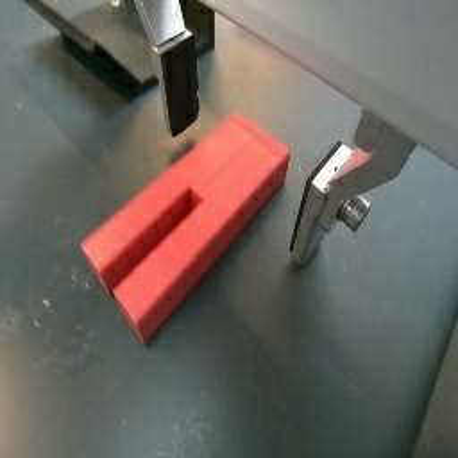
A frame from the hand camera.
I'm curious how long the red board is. Approximately 3.9in.
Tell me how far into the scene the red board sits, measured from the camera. Approximately 5.5in.
